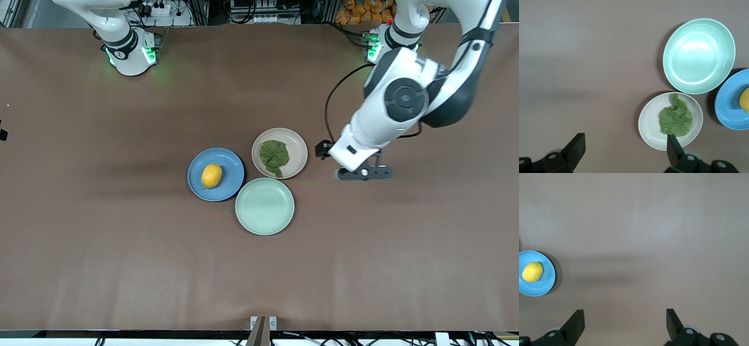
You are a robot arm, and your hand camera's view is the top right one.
The off-center distance of the beige plate at (650, 124) from the gripper centerline is 5.8 cm right.
For the fingertips to be even with the beige plate at (650, 124), the arm must advance 27.0 cm.
The gap from the gripper tips to the lettuce at (676, 120) is around 30.2 cm.
